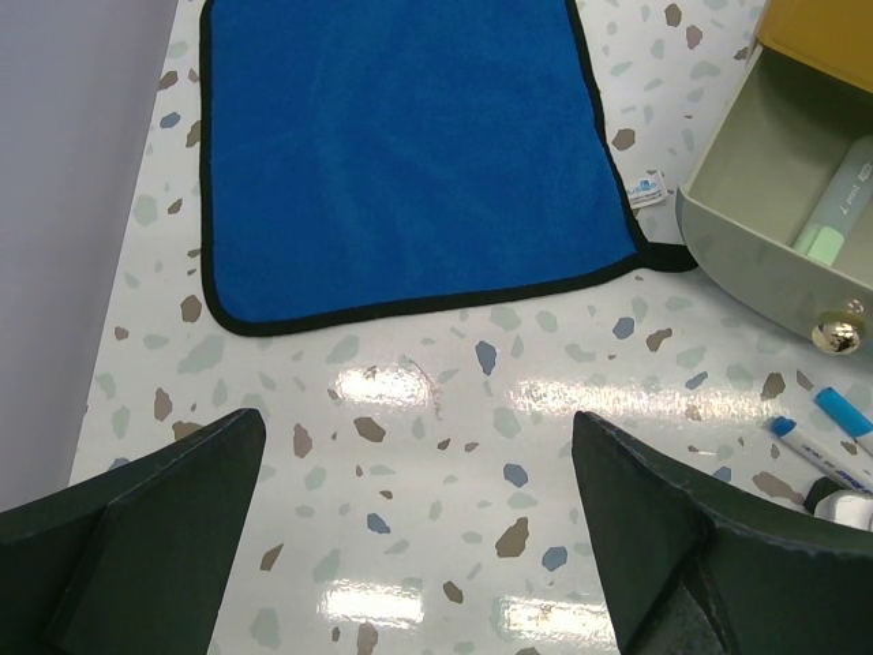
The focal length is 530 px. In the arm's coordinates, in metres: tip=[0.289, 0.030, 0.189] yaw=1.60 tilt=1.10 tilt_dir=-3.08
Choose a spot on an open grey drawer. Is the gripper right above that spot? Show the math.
Open grey drawer: pixel (757, 281)
Spot straight below the gripper: (447, 447)
Offset right in the image ≈ 0.172 m
Offset up in the image ≈ 0.084 m
Image right, in the arm's axes = (cos(yaw), sin(yaw)) = (cos(1.60), sin(1.60)) = (-0.029, 1.000)
Image up, in the arm's axes = (-sin(yaw), cos(yaw)) = (-1.000, -0.029)
Move = offset right × image right + offset up × image up = 0.172 × (-0.029, 1.000) + 0.084 × (-1.000, -0.029) = (-0.089, 0.170) m
Target = tip + move = (0.289, 0.030) + (-0.089, 0.170) = (0.200, 0.200) m
Length of the move = √((-0.089)² + 0.170²) = 0.192 m
Lined up (within 0.02 m)? 0.192 ≥ 0.02, so no
